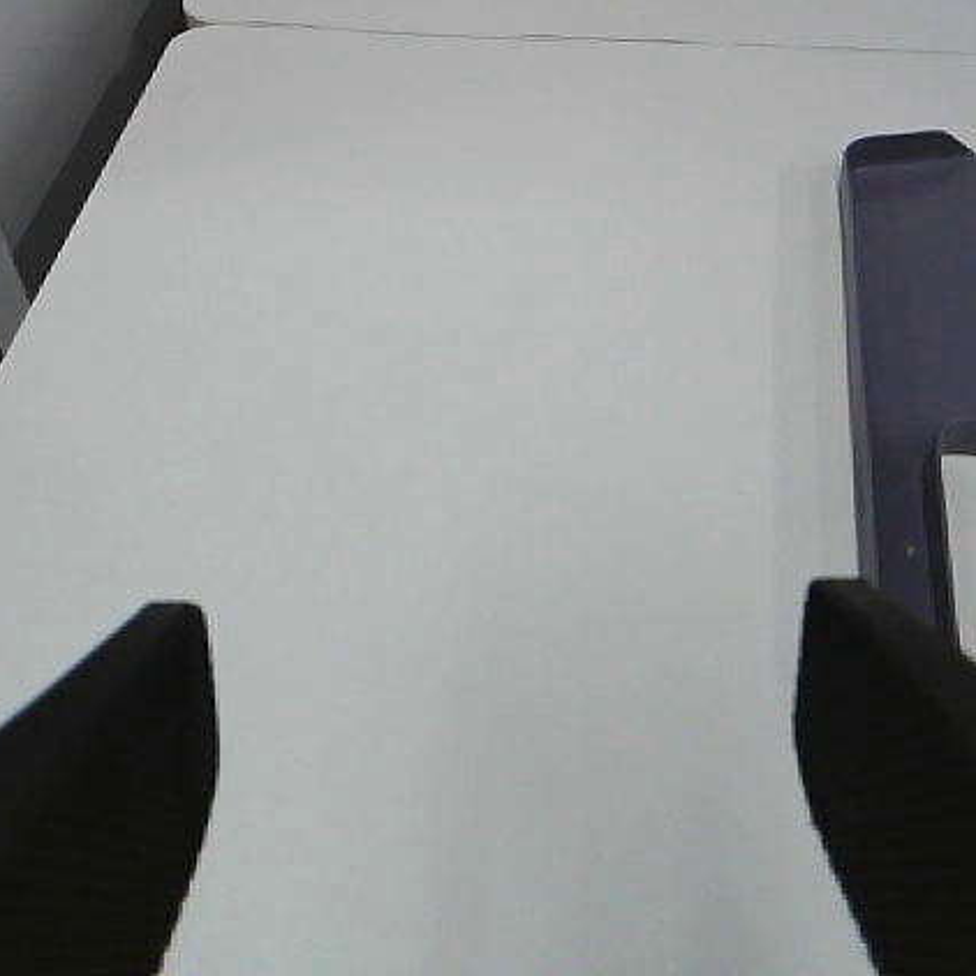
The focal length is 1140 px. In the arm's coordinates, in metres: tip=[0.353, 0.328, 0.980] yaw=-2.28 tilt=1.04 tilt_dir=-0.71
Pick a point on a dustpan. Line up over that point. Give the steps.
Dustpan: at (960, 341)
Spot straight below the gripper: below the image
Error right in the image: about 0.206 m
Error up in the image: about 0.265 m
Image right, in the arm's axes = (cos(yaw), sin(yaw)) = (cos(-2.28), sin(-2.28)) = (-0.651, -0.759)
Image up, in the arm's axes = (-sin(yaw), cos(yaw)) = (0.759, -0.651)
Move = error right * image right + error up * image up = 0.206 * (-0.651, -0.759) + 0.265 * (0.759, -0.651) = (0.067, -0.329) m
Goal = tip + move = (0.353, 0.328) + (0.067, -0.329) = (0.420, -0.001) m
Distance to move = sqrt(0.067^2 + (-0.329)^2) = 0.336 m
Already lined up (within 0.02 m)? 0.336 >= 0.02, so no
